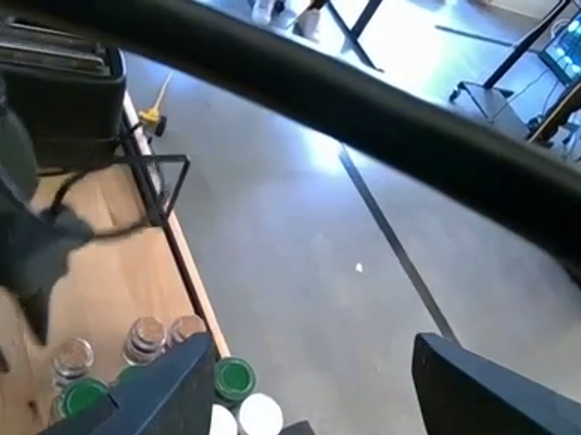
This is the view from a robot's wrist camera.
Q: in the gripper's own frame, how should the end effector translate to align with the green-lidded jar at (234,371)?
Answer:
1.9 inches left, then 8.0 inches down
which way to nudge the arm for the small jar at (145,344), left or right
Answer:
left
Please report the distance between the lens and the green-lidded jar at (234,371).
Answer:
18.6 inches
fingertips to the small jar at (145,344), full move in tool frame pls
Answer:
5.7 inches left, then 7.7 inches down, then 13.8 inches forward
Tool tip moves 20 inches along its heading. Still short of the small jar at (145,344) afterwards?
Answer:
no
